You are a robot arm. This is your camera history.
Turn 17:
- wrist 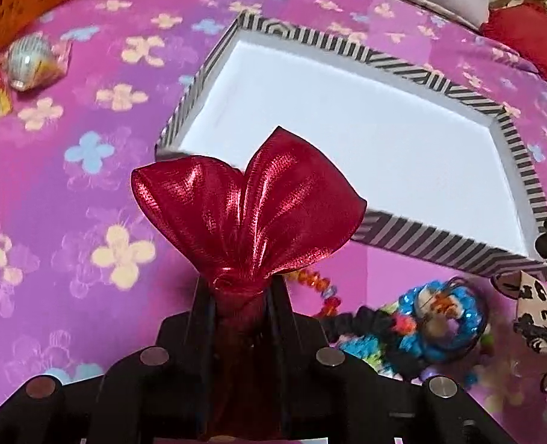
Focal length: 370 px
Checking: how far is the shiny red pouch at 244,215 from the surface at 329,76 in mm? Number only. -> 308
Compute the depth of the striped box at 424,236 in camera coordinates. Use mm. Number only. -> 233
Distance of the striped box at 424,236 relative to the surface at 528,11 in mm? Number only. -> 1039
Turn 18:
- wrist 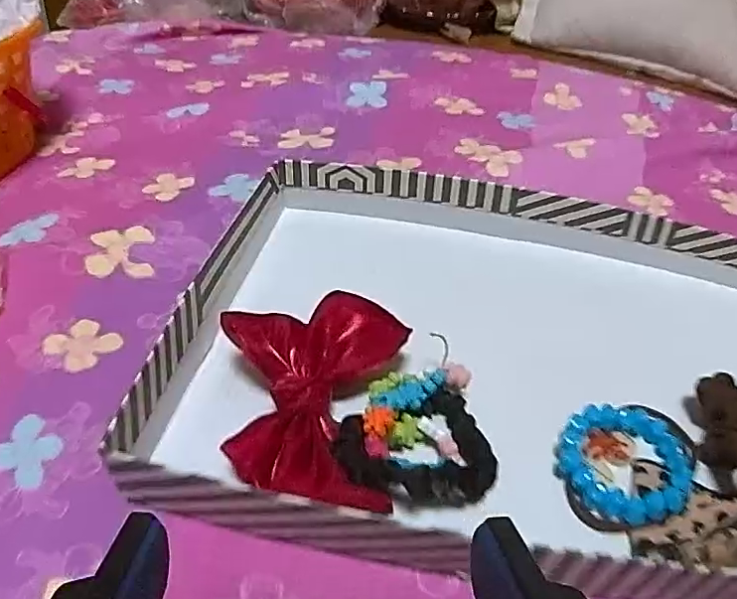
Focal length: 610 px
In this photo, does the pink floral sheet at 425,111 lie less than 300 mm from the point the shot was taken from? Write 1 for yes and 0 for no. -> 0
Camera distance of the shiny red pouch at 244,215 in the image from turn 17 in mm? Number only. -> 110
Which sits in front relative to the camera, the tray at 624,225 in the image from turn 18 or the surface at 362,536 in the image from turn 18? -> surface at 362,536 in the image from turn 18
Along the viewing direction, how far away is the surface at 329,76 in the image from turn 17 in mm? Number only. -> 370
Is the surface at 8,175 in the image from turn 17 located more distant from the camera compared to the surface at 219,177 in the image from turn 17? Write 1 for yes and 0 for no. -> 1
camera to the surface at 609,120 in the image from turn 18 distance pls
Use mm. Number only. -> 543
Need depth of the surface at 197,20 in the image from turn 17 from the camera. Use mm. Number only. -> 397
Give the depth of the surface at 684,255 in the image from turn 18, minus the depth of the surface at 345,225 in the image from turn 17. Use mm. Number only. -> 228
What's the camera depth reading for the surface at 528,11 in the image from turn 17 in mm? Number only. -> 760
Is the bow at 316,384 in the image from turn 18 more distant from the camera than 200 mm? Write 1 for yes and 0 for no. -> 1
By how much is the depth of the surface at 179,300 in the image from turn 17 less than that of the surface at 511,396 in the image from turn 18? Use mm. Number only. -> 76
